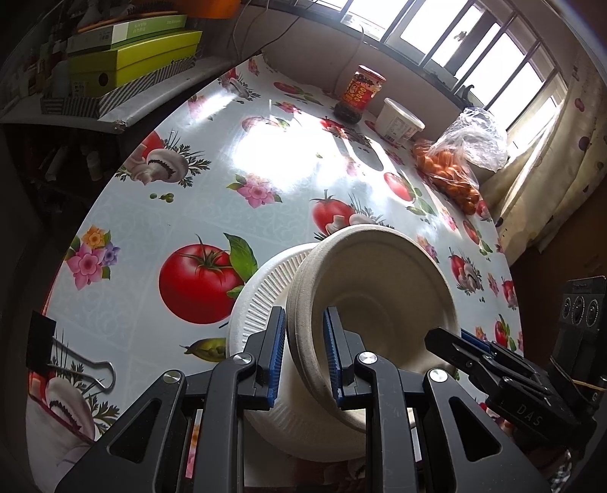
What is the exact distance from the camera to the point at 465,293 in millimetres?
305

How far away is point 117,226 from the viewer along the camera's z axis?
0.157 meters

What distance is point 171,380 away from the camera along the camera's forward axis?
0.063 meters

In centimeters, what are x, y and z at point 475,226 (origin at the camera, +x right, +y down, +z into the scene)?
(44.6, -7.2, 47.9)

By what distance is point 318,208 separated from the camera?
0.856 feet

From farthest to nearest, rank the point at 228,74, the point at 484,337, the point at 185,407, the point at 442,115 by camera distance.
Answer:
1. the point at 442,115
2. the point at 228,74
3. the point at 484,337
4. the point at 185,407

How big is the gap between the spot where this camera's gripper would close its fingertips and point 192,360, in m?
0.085

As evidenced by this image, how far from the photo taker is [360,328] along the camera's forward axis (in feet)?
0.550

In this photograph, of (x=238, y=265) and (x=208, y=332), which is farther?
(x=238, y=265)

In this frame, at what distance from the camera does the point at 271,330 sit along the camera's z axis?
9.9 centimetres

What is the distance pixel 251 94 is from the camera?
1.198ft

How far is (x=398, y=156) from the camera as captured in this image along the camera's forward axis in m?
0.470

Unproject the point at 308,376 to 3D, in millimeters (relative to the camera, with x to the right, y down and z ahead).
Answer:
(3, 54, 94)

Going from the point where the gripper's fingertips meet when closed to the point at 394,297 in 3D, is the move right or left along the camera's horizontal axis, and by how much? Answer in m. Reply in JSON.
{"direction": "right", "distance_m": 0.073}

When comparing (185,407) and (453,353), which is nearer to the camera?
(185,407)

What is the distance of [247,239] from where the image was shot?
0.205m

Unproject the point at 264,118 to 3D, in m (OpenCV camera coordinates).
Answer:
(-0.060, -0.219, 0.326)

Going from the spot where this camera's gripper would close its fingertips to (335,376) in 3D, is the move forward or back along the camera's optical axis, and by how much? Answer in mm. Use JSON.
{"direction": "back", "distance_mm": 55}

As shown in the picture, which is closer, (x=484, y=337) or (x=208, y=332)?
(x=208, y=332)

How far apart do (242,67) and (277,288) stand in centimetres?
46.4

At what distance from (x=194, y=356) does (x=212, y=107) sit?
0.338 metres

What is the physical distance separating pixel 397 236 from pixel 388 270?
0.027 m

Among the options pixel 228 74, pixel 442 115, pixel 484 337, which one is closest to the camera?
pixel 484 337

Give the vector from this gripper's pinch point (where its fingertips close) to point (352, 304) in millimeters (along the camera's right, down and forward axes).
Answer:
(38, 2, 40)

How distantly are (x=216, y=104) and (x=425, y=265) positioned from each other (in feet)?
1.190

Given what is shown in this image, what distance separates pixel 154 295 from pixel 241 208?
0.379 feet

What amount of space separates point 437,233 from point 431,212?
0.056 metres
